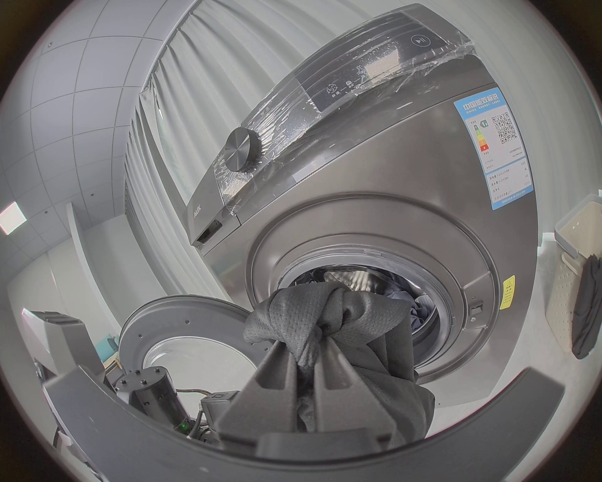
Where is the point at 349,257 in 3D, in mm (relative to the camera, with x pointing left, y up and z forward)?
(-60, -22, 201)

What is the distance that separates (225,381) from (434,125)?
0.562 metres

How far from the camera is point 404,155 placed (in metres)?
0.126

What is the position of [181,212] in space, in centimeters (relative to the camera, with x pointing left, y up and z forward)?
(104.5, 24.4, 119.9)

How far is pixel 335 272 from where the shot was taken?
598mm

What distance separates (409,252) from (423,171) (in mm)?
92

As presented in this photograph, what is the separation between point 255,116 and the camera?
175 millimetres

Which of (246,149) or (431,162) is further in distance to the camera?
(246,149)

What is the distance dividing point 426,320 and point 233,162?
453 millimetres

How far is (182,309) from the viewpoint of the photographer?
0.883ft

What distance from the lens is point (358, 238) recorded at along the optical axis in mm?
192

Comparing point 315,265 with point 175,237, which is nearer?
point 315,265

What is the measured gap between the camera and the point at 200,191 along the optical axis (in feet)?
0.918

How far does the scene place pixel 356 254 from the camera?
196mm

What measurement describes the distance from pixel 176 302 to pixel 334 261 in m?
0.323

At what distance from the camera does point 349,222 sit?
0.617 feet

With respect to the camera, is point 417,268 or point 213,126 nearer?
point 417,268
